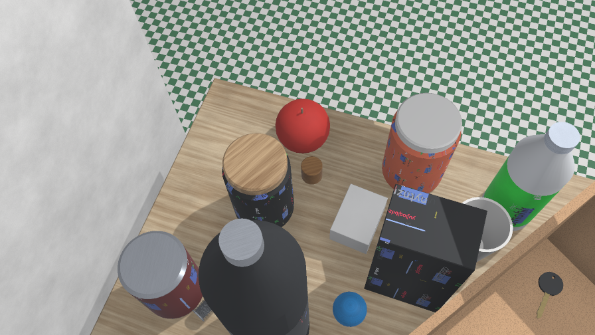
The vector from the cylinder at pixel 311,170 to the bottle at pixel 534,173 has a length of 26.7 cm.
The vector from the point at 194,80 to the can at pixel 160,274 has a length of 120.2 cm.
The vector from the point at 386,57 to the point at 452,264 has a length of 129.8 cm.
